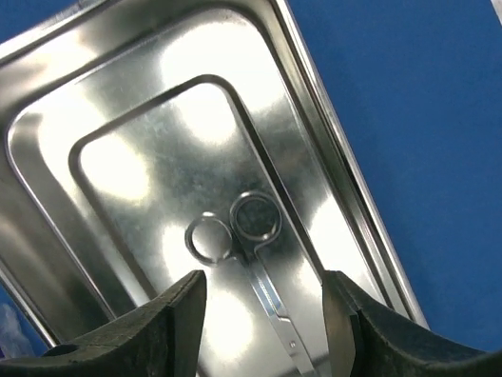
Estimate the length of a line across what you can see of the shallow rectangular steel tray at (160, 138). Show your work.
Actual size ≈ 15.7 cm
Edges: (25, 310), (356, 166)
Size in pixels = sqrt((356 - 25)^2 + (310 - 166)^2) = 361 px
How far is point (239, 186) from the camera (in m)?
0.197
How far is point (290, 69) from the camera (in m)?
0.177
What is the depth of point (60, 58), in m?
0.165
